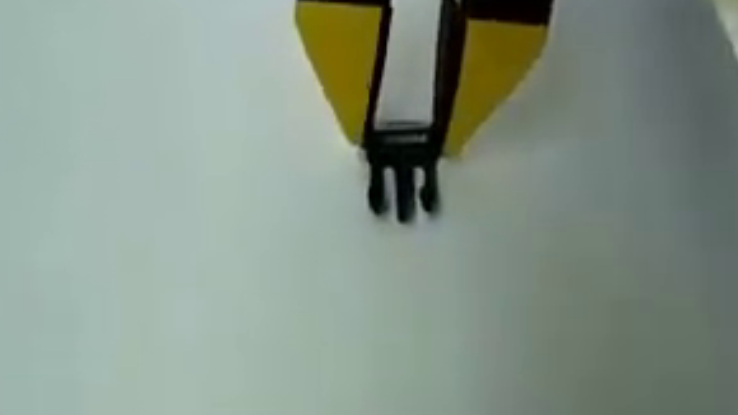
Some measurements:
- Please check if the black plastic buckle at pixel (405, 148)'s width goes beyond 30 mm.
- No.
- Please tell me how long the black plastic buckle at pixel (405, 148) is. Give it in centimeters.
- About 2.7 cm.
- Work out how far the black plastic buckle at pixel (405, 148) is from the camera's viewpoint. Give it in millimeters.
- About 148 mm.
